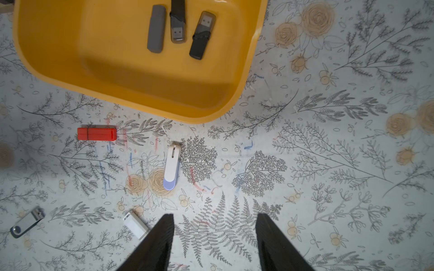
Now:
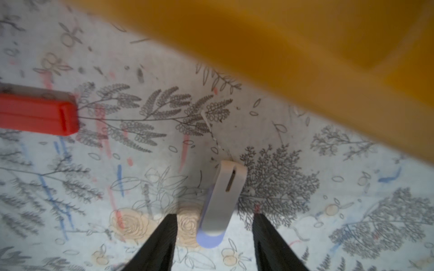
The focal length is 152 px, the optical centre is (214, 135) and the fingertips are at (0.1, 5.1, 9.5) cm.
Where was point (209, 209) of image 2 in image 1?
[166, 167]
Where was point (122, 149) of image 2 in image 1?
[132, 145]
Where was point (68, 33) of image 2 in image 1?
[116, 105]
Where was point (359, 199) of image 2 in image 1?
[239, 159]
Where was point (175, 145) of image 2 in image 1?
[152, 141]
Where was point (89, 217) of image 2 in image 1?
[117, 181]
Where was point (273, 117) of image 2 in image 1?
[189, 125]
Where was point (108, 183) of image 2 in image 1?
[126, 162]
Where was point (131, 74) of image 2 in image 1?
[136, 116]
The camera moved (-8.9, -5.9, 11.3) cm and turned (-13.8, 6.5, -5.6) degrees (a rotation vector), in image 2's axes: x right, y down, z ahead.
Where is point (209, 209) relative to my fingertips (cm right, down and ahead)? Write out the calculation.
Match in image 1: (166, 167)
Lens distortion: small
With the camera's turn undone = (166, 167) rotated by (13.8, -6.5, 5.6) degrees = (146, 125)
Disparity in y = 125 - 209 = -84 px
Pixels from centre = 125 - 135 = -10 px
Depth = (focal length * move down - pixels from centre * move ahead) / disparity = (152 * (-5.9) - (-10) * 11.3) / (-84) = (-896.8 - (-113)) / (-84) = -783.8 / (-84) = 9.3 cm
Right of the camera ~ -0.3 cm
Down from the camera ~ 4.2 cm
Offset = (right, down, depth) - fingertips = (-0.3, 4.2, 9.3) - (0.1, 5.1, 9.5) = (-0.4, -0.9, -0.2) cm
Would the fingertips close on that exact spot? yes
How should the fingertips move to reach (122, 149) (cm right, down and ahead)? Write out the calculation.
Match in image 1: (132, 145)
Lens distortion: small
With the camera's turn undone = (132, 145) rotated by (13.8, -6.5, 5.6) degrees = (107, 98)
Disparity in y = 98 - 149 = -51 px
Pixels from centre = 98 - 135 = -37 px
Depth = (focal length * move down - pixels from centre * move ahead) / disparity = (152 * (-5.9) - (-37) * 11.3) / (-51) = (-896.8 - (-418.1)) / (-51) = -478.7 / (-51) = 9.4 cm
Right of the camera = (x - centre x) * depth / focal length = (122 - 214) * 9.4 / 152 = -5.7 cm
Down from the camera = (y - centre y) * depth / focal length = (149 - 135) * 9.4 / 152 = 0.9 cm
Offset = (right, down, depth) - fingertips = (-5.7, 0.9, 9.4) - (0.1, 5.1, 9.5) = (-5.8, -4.2, -0.1) cm
Would the fingertips close on that exact spot? no
